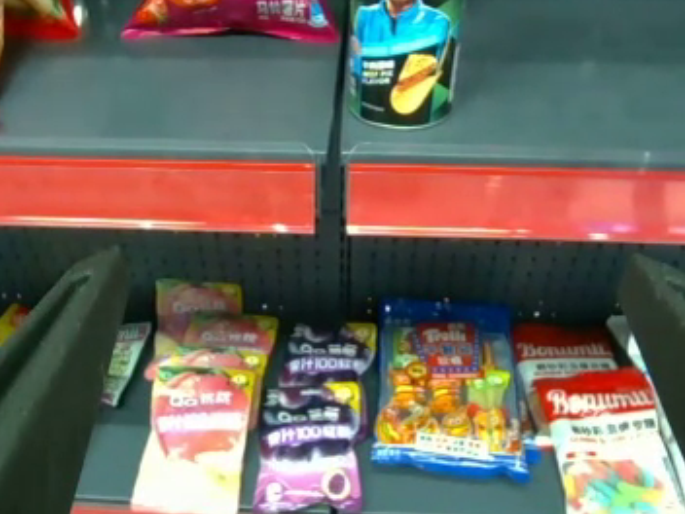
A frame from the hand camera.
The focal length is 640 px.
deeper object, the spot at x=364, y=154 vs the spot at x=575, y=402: The spot at x=575, y=402
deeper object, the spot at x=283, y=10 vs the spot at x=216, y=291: The spot at x=216, y=291
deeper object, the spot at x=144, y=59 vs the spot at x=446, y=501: The spot at x=446, y=501
